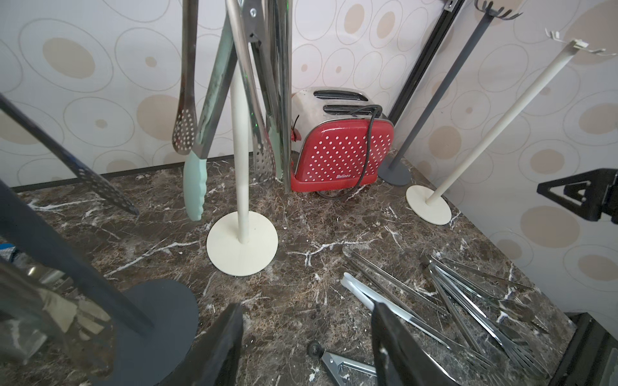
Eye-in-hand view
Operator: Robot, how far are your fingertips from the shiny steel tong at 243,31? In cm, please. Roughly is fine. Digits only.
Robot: 18
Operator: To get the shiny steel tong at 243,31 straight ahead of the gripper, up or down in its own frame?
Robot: up
